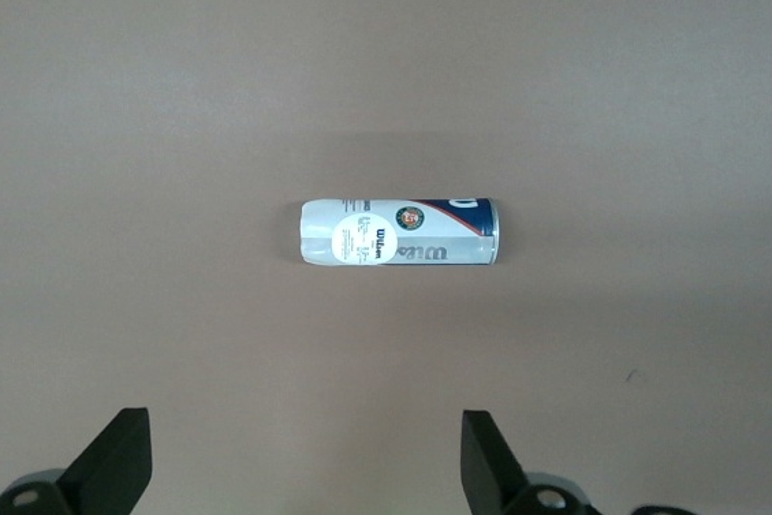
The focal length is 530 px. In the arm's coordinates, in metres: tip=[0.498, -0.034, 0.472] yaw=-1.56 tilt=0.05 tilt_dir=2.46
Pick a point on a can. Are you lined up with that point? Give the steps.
Can: pixel (345, 231)
Going straight down, the gripper lands at: (342, 249)
Offset right in the picture ~ 0.003 m
Offset up in the picture ~ 0.020 m
Picture right, in the arm's axes = (cos(yaw), sin(yaw)) = (cos(-1.56), sin(-1.56)) = (0.011, -1.000)
Picture up, in the arm's axes = (-sin(yaw), cos(yaw)) = (1.000, 0.011)
Move = offset right * picture right + offset up * picture up = 0.003 * (0.011, -1.000) + 0.020 * (1.000, 0.011) = (0.020, -0.003) m
Goal = tip + move = (0.498, -0.034) + (0.020, -0.003) = (0.518, -0.037) m
Distance to move = sqrt(0.020**2 + (-0.003)**2) = 0.02022 m
Lined up (within 0.02 m)? 0.02022 >= 0.02, so no
